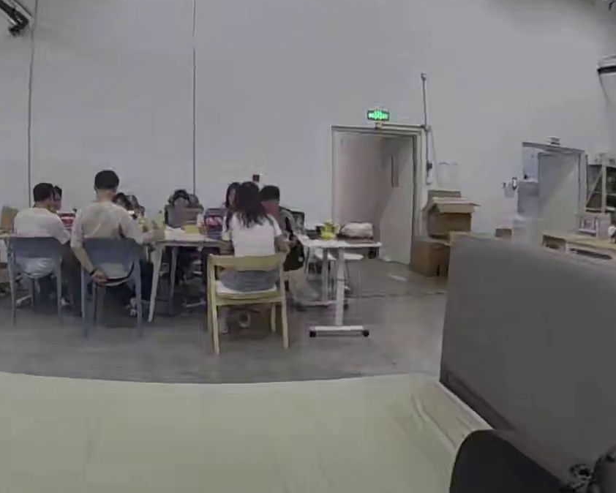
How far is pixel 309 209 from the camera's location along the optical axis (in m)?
6.152

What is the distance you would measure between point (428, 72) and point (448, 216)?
2.336m

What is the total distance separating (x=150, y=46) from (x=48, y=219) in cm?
360.1

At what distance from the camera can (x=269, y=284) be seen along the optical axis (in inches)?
118.44

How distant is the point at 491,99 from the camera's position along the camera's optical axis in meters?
6.637

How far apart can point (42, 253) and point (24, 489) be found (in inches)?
114.03

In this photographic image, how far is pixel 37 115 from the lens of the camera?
5051 mm

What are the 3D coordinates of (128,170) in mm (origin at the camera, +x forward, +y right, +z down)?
(5479, -2541, -1102)

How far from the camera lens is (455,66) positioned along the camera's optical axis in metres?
6.404

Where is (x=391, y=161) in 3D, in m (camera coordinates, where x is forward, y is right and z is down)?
(6.917, 1.444, -1.416)

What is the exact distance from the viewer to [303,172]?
606.2 centimetres

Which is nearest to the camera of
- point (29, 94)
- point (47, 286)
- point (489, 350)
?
point (489, 350)

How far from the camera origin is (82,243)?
2.806 metres

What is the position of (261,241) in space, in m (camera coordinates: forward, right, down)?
(2.907, -0.324, -0.033)

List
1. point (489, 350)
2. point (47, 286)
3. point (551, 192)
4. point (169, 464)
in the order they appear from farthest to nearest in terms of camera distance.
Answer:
1. point (551, 192)
2. point (47, 286)
3. point (489, 350)
4. point (169, 464)

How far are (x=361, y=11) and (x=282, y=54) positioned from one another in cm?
155.3

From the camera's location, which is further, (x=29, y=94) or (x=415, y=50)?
(x=415, y=50)

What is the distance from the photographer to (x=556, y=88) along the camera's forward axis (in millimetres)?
6958

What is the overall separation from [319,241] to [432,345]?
1.223m

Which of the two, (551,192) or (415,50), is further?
(551,192)

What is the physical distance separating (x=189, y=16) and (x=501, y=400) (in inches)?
243.78

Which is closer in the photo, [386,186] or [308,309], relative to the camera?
[308,309]

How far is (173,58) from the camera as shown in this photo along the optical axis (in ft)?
17.764
